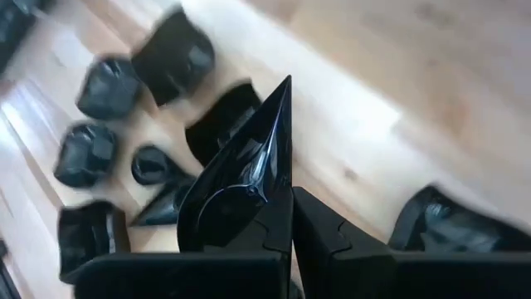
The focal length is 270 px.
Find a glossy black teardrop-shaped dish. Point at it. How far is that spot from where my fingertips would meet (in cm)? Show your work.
Where the fingertips would meet: pixel (291, 195), depth ≈ 10.9 cm
Glossy black teardrop-shaped dish: pixel (89, 144), depth ≈ 32.9 cm
Forward = object depth - fingertip depth = 32.9 - 10.9 = 22.0 cm
Right of the fingertips ≈ -22.7 cm
Down from the fingertips ≈ -2.4 cm
Distance = √(forward² + right² + down²) = √(22.0² + (-22.7)² + (-2.4)²) = 31.7 cm
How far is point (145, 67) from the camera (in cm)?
29.6
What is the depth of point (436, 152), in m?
0.221
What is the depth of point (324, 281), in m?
0.065
